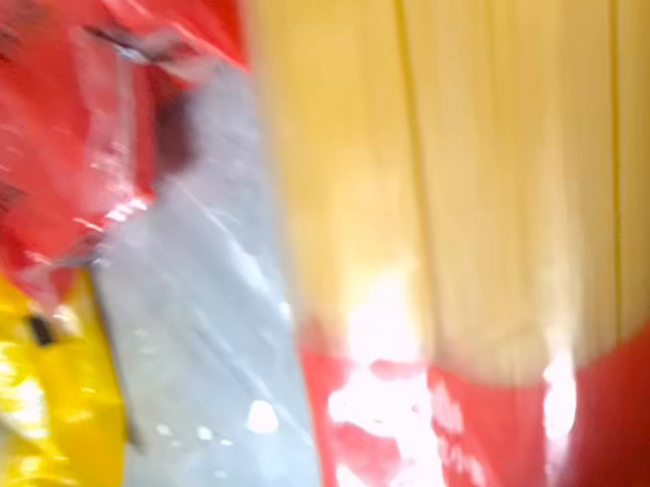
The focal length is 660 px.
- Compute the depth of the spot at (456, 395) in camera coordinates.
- 82 mm
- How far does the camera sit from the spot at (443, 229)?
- 78 mm
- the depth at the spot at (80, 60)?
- 162 mm
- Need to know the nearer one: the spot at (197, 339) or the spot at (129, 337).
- the spot at (197, 339)
